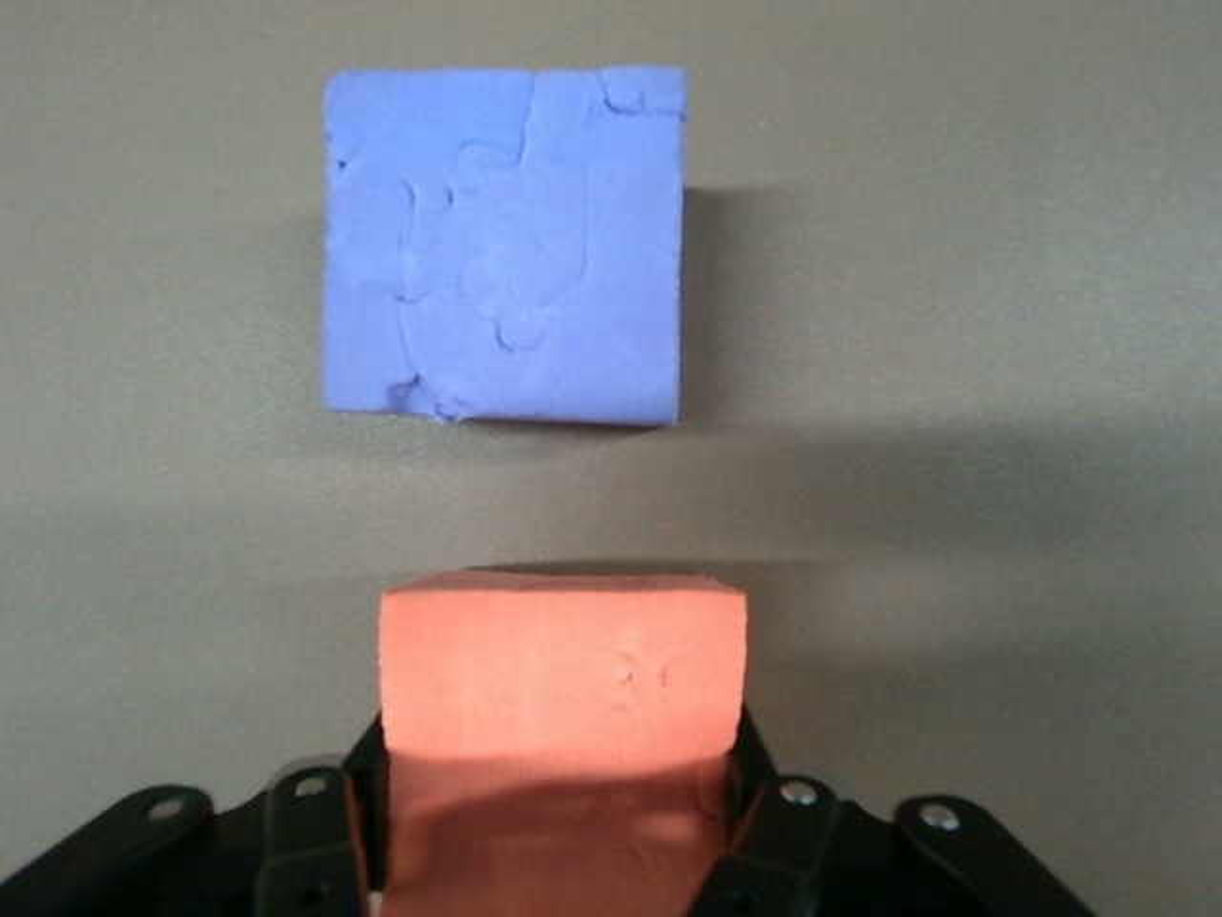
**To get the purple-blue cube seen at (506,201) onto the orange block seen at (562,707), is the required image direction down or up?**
down

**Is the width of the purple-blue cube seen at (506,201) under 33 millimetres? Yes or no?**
no

